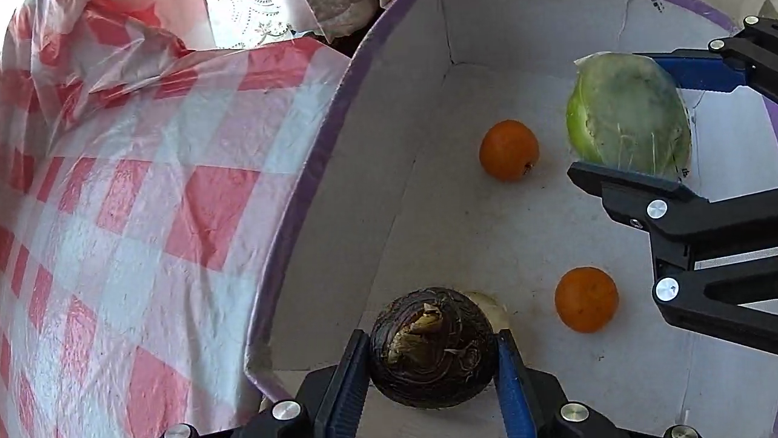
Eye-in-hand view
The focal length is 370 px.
Input: The dark brown round fruit at (432,343): which way does the red-and-white checked plastic cloth at (126,168) have to move to get there, right or left?
Output: right
Input: Is the green fruit at (628,119) found to the left or right of the dark brown round fruit at (432,343) in this wrist-cam image?
Output: right
Input: To get the dark brown round fruit at (432,343) to the green fruit at (628,119), which way does it have to go in the frame: down or up?
Output: up
Input: Vertically in the frame, which direction is the dark brown round fruit at (432,343) from the red-and-white checked plastic cloth at (126,168): down or up?
Output: down
Input: The dark brown round fruit at (432,343) wider than 0.03 m?
Output: Yes.
